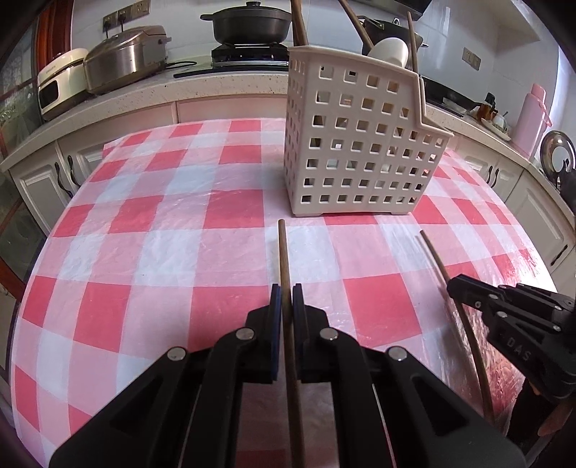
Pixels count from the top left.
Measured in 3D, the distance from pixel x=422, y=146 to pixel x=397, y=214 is nine centimetres.
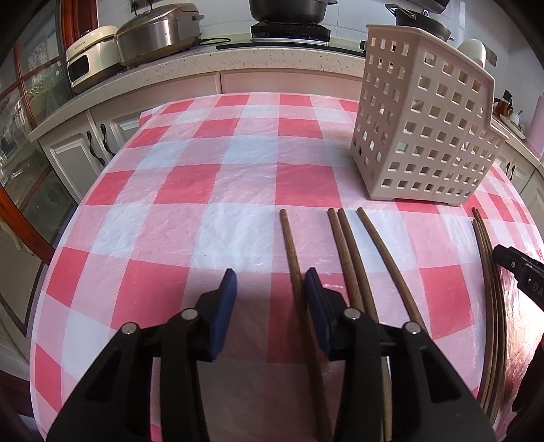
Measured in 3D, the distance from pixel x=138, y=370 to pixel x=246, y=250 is eleven centimetres.
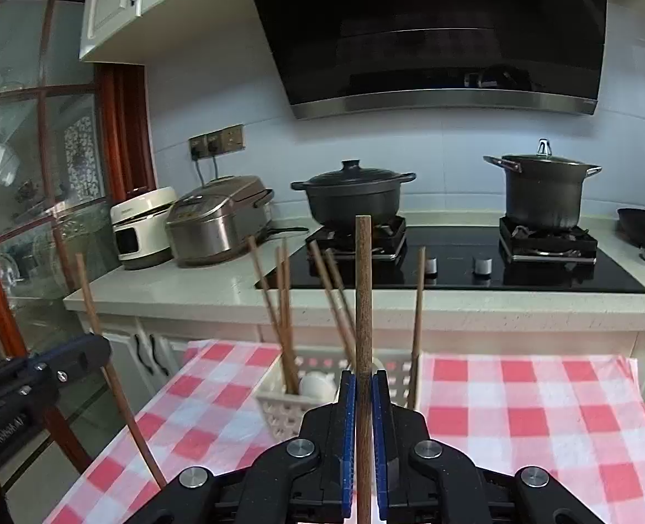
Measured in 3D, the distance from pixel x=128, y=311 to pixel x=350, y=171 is sixty-six centimetres.
